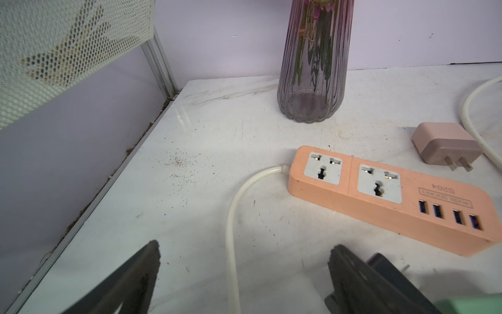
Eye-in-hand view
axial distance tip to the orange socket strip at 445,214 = 0.04 meters
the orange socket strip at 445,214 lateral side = right
